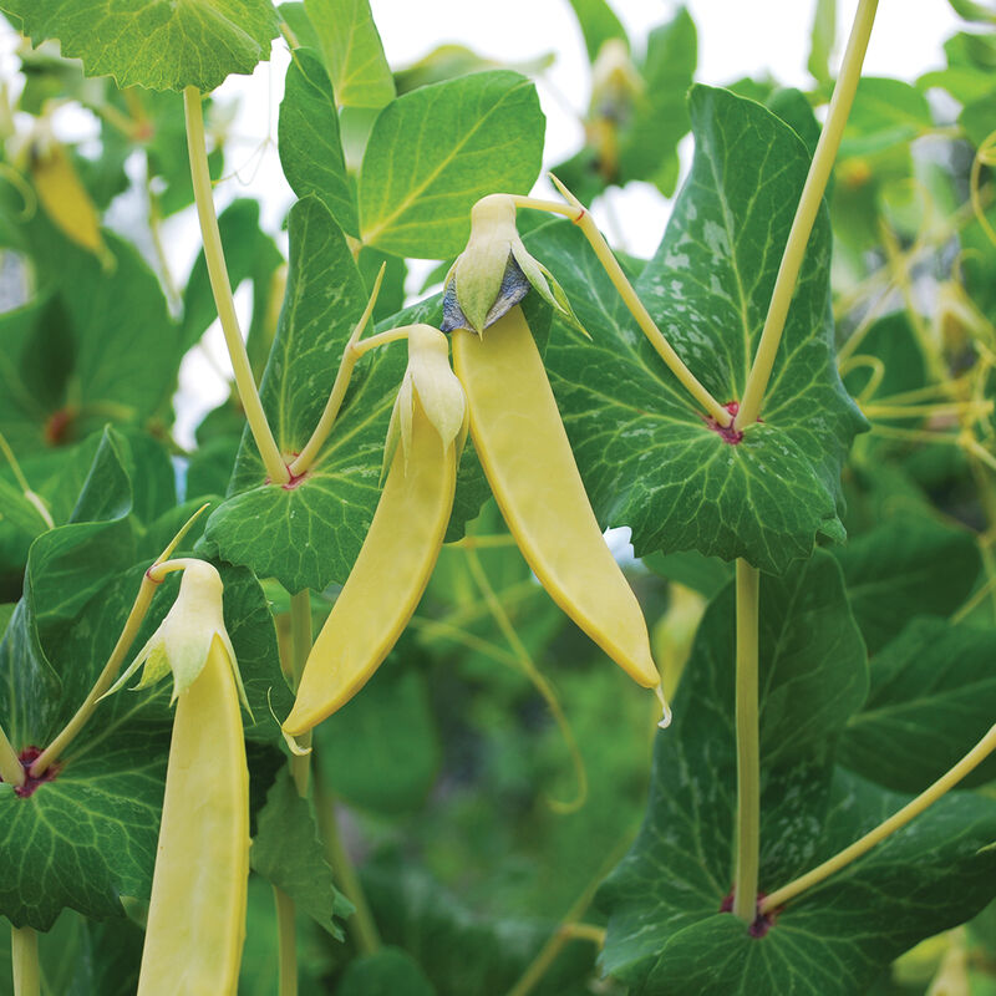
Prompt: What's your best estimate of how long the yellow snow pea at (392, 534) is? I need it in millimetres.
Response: 63

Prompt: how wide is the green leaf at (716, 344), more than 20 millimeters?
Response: Yep.

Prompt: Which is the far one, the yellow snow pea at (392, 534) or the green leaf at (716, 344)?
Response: green leaf

